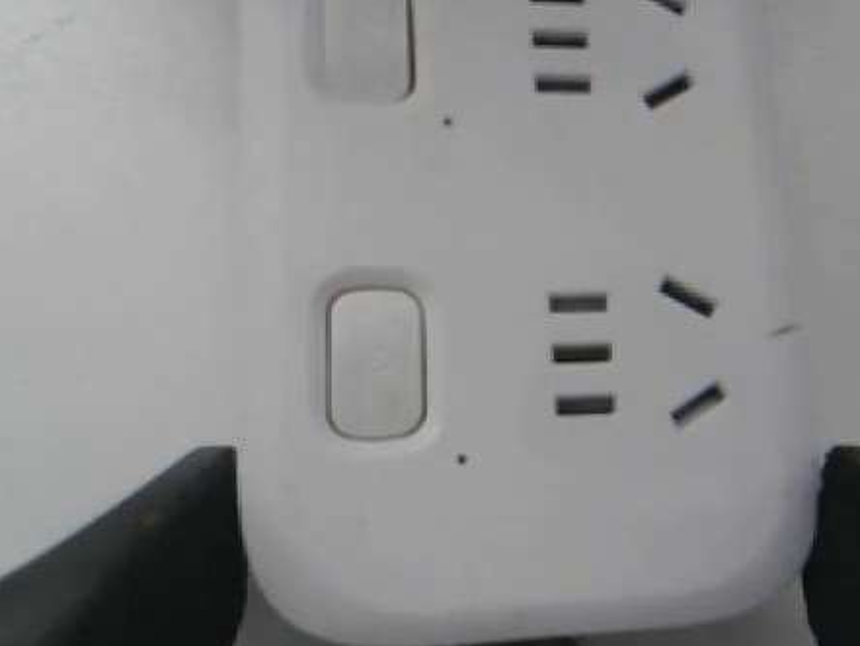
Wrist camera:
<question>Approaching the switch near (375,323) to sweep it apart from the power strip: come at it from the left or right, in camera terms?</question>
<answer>Right</answer>
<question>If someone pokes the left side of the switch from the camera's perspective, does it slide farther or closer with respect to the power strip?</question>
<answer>Closer</answer>
